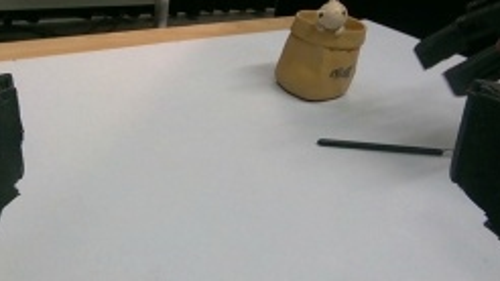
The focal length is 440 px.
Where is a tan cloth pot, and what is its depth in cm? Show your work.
Position in the image: (316, 68)
Endpoints: (286, 47), (354, 66)
Size in the image = √((354 − 286)² + (66 − 47)²) = 71 px
Actual size ≈ 7.2 cm
Depth = focal length × actual size / size in the image = 440 × 7.2 / 71 = 44.6 cm
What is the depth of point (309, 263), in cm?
25.6
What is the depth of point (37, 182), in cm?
28.6
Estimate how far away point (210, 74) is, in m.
0.482
